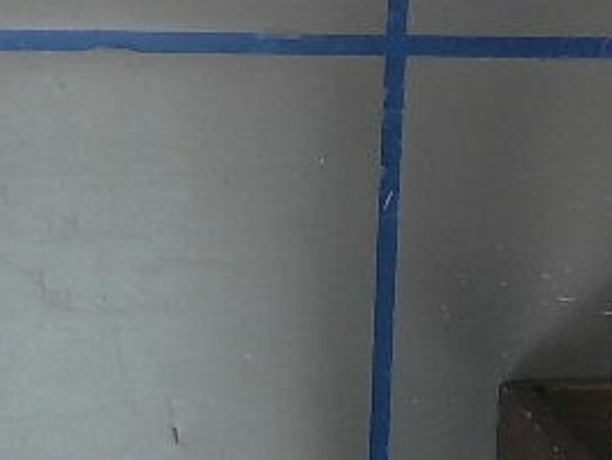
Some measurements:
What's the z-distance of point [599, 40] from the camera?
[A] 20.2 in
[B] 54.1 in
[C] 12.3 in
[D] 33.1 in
A
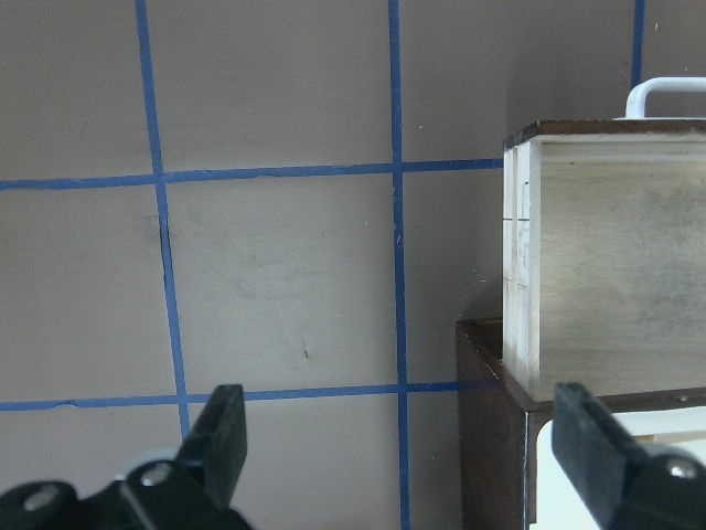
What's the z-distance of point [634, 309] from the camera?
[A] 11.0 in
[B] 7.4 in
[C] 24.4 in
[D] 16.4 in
D
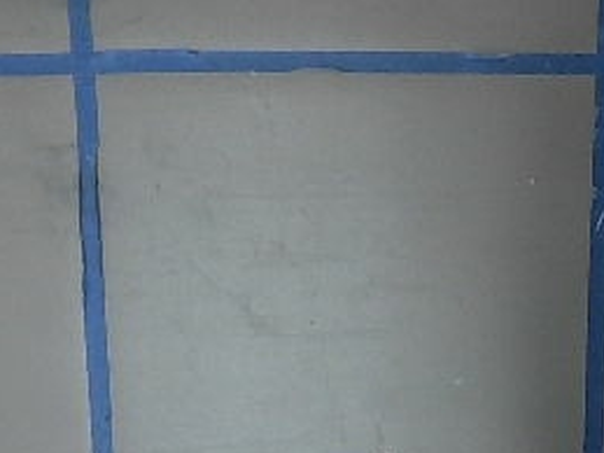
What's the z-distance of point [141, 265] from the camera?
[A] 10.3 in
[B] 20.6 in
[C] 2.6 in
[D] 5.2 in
B
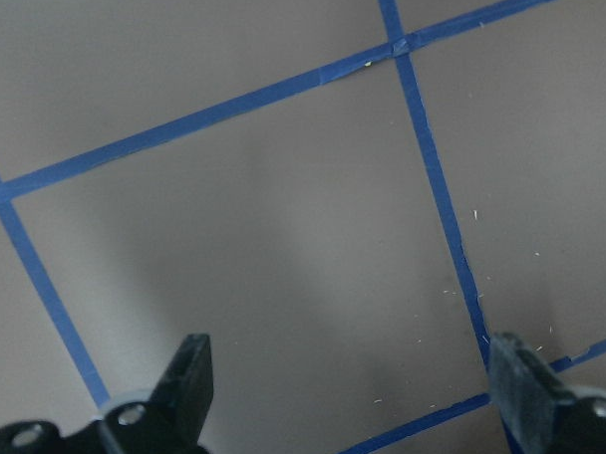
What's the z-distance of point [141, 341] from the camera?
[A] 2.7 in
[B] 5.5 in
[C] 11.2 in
C
